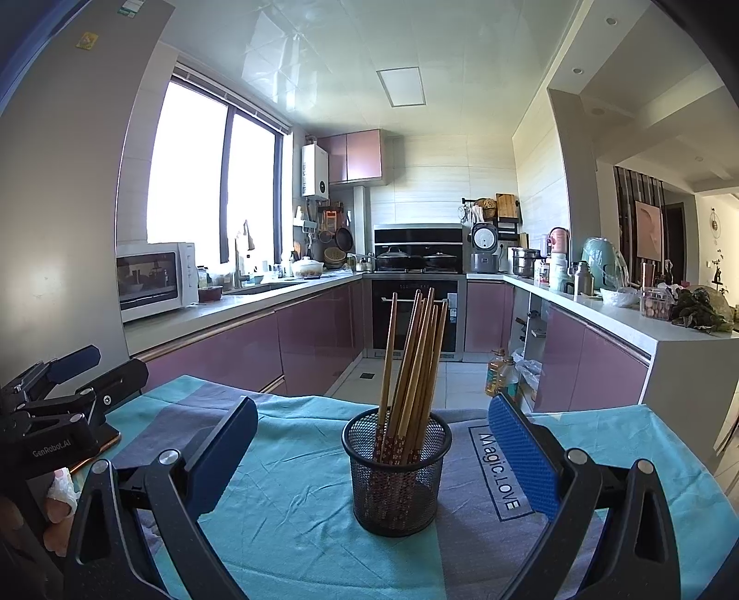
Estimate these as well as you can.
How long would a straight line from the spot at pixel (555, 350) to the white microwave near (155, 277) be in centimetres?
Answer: About 161.4cm.
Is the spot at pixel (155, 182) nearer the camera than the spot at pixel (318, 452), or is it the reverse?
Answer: The spot at pixel (318, 452) is closest.
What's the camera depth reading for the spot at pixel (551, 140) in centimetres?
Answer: Depth: 136.3cm.
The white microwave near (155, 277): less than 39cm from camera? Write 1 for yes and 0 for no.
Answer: 0
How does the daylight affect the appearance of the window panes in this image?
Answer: The window panes are overexposed and appear almost entirely white.
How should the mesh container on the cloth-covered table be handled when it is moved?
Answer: It should be gripped gently around its body and kept upright so that its contents do not spill.
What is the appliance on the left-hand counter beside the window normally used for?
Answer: Heating food
